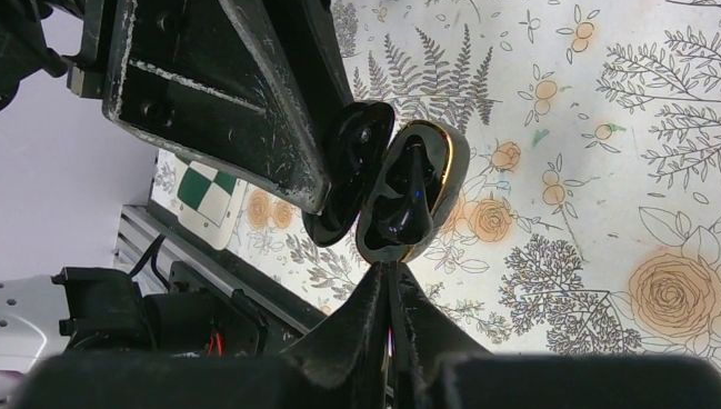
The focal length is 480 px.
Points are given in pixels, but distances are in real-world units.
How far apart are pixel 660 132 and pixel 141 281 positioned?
2.053 feet

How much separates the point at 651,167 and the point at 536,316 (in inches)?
3.94

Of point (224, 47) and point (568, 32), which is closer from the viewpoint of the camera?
point (224, 47)

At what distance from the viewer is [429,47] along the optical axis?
335 mm

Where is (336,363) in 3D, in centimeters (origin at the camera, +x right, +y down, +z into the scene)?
(-0.4, 2.4, 7.2)

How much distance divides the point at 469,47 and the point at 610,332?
19.3 centimetres

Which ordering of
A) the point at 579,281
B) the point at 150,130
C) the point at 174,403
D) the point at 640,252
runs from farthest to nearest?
the point at 579,281
the point at 640,252
the point at 150,130
the point at 174,403

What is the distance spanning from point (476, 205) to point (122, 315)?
317 millimetres

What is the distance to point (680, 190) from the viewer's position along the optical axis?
0.217 metres

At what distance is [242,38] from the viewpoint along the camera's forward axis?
15.0 centimetres

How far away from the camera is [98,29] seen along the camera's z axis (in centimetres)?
16.9

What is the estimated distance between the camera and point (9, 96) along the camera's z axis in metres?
0.236

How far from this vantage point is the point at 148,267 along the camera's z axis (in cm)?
64.0

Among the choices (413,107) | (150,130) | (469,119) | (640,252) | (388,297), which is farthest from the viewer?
(413,107)

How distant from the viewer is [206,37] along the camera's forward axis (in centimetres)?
16.4

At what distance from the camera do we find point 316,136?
5.95 inches

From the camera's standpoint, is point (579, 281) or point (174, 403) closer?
point (174, 403)

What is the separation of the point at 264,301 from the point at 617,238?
12.63 inches

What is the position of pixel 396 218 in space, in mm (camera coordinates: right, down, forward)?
(12, 5, 155)

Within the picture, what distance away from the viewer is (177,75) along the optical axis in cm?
16.5

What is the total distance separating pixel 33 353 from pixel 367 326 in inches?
15.35

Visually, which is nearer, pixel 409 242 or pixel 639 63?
pixel 409 242

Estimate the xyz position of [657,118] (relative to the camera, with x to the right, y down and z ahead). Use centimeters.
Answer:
(14.6, -4.3, 22.7)
